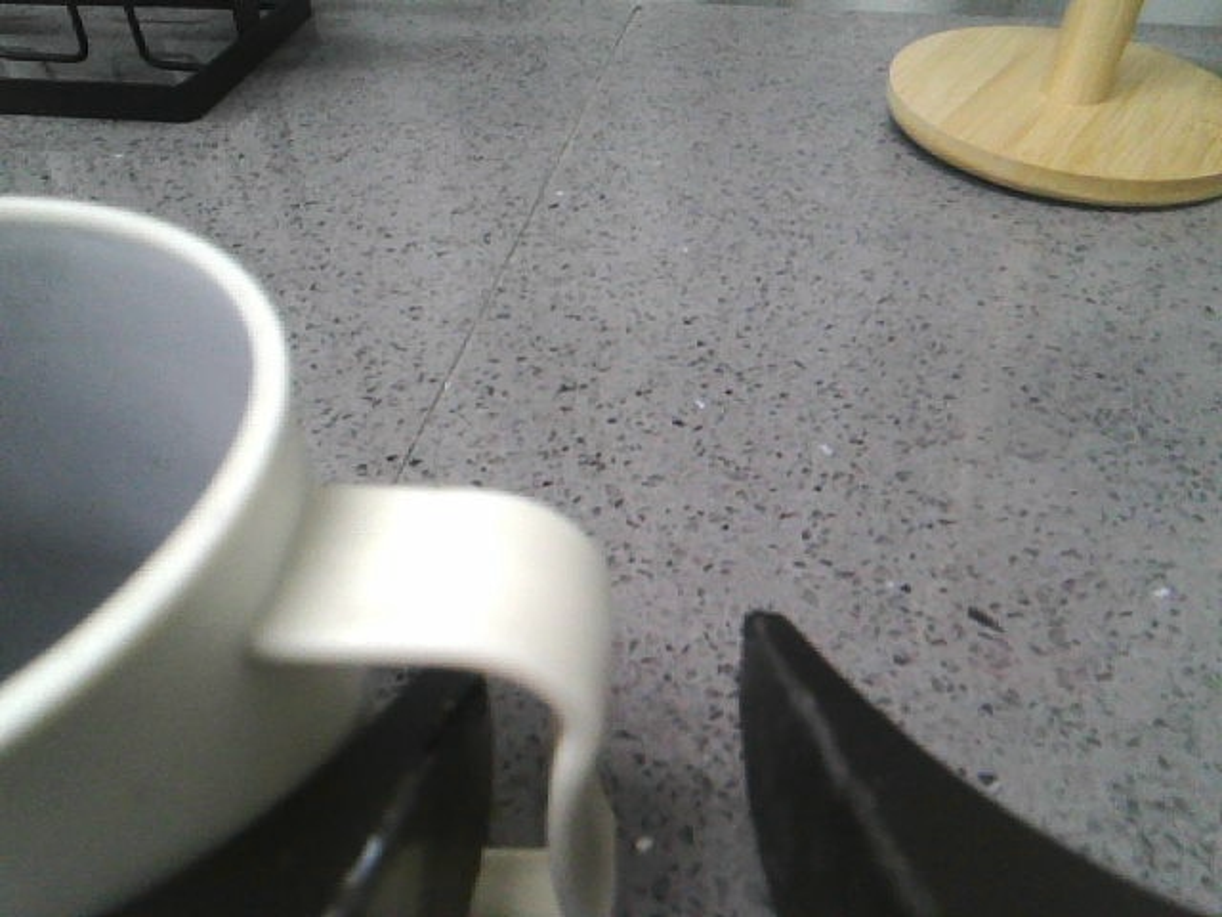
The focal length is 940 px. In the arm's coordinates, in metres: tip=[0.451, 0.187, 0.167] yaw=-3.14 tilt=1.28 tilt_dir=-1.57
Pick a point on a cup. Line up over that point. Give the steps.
Cup: pixel (201, 600)
Spot straight below the gripper: (631, 861)
Gap right in the image ≈ -0.028 m
Gap up in the image ≈ -0.031 m (as if seen from straight overhead; perspective puts the point's pixel above the landing spot)
Image right, in the arm's axes = (cos(yaw), sin(yaw)) = (cos(-3.14), sin(-3.14)) = (-1.000, -0.002)
Image up, in the arm's axes = (-sin(yaw), cos(yaw)) = (0.002, -1.000)
Move = gap right * image right + gap up * image up = -0.028 * (-1.000, -0.002) + (-0.031) * (0.002, -1.000) = (0.028, 0.031) m
Target = tip + move = (0.451, 0.187) + (0.028, 0.031) = (0.479, 0.218) m
Distance to move = sqrt(0.028^2 + 0.031^2) = 0.042 m
Lined up before moving (within 0.02 m)? 0.042 >= 0.02, so no
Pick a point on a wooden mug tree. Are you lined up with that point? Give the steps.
Wooden mug tree: pixel (1072, 113)
Spot straight below the gripper: (631, 861)
Gap right in the image ≈ 0.153 m
Gap up in the image ≈ 0.247 m
Image right, in the arm's axes = (cos(yaw), sin(yaw)) = (cos(-3.14), sin(-3.14)) = (-1.000, -0.002)
Image up, in the arm's axes = (-sin(yaw), cos(yaw)) = (0.002, -1.000)
Move = gap right * image right + gap up * image up = 0.153 * (-1.000, -0.002) + 0.247 * (0.002, -1.000) = (-0.153, -0.247) m
Target = tip + move = (0.451, 0.187) + (-0.153, -0.247) = (0.298, -0.060) m
Distance to move = sqrt((-0.153)^2 + (-0.247)^2) = 0.291 m
Lined up (within 0.02 m)? 0.291 >= 0.02, so no
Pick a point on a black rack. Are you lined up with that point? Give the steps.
Black rack: pixel (176, 86)
Spot straight below the gripper: (631, 861)
Gap right in the image ≈ -0.157 m
Gap up in the image ≈ 0.274 m
Image right, in the arm's axes = (cos(yaw), sin(yaw)) = (cos(-3.14), sin(-3.14)) = (-1.000, -0.002)
Image up, in the arm's axes = (-sin(yaw), cos(yaw)) = (0.002, -1.000)
Move = gap right * image right + gap up * image up = -0.157 * (-1.000, -0.002) + 0.274 * (0.002, -1.000) = (0.158, -0.274) m
Target = tip + move = (0.451, 0.187) + (0.158, -0.274) = (0.609, -0.087) m
Distance to move = sqrt(0.158^2 + (-0.274)^2) = 0.316 m
Lined up (within 0.02 m)? 0.316 >= 0.02, so no
